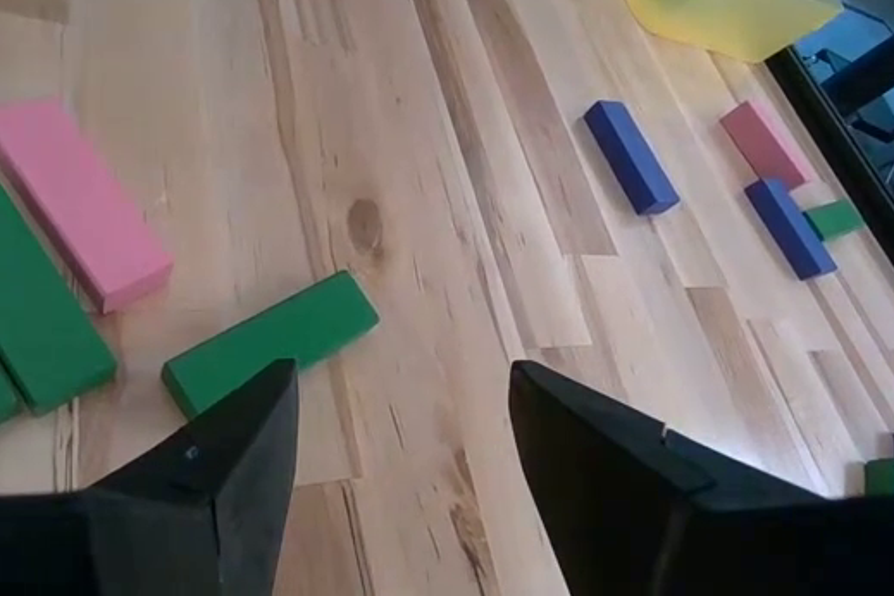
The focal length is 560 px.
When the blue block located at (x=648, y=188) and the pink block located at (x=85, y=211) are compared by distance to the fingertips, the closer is the pink block.
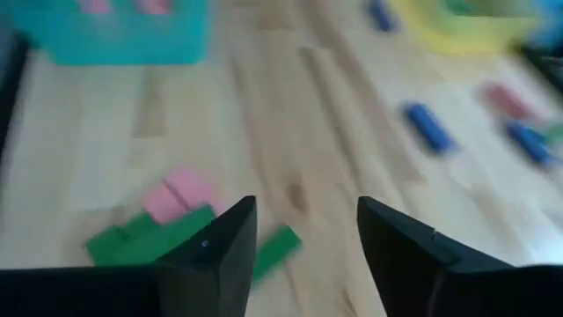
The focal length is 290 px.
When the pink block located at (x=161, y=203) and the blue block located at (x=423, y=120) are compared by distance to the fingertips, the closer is the pink block.
